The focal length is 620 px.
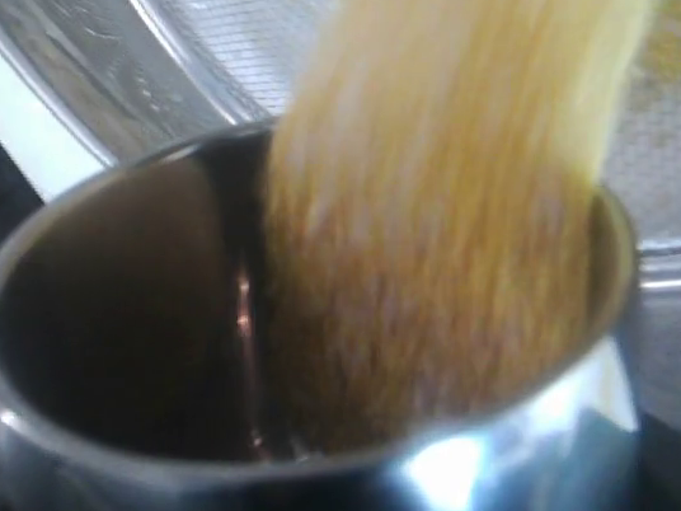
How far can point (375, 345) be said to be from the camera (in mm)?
100

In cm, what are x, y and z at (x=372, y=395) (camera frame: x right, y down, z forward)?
(0.5, 2.1, 9.5)

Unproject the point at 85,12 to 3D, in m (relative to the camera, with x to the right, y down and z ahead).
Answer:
(-0.077, -0.074, 0.186)

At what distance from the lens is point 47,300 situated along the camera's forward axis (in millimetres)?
95

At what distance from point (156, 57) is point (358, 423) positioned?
0.488 feet

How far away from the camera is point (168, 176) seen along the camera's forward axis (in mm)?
110

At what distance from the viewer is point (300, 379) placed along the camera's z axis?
10.3cm

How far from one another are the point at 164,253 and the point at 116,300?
0.01 meters

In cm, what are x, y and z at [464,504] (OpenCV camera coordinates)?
(1.1, 2.3, 5.9)

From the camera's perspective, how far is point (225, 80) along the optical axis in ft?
0.65

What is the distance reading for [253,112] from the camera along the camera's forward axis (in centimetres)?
20.0

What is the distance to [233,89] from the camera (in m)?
0.20

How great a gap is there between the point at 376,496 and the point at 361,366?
47mm

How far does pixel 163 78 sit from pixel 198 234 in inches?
3.99

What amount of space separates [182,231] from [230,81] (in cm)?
9.9

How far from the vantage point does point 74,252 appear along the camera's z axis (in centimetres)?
10.0

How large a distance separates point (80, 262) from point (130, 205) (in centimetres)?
1.3

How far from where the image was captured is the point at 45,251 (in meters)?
0.10
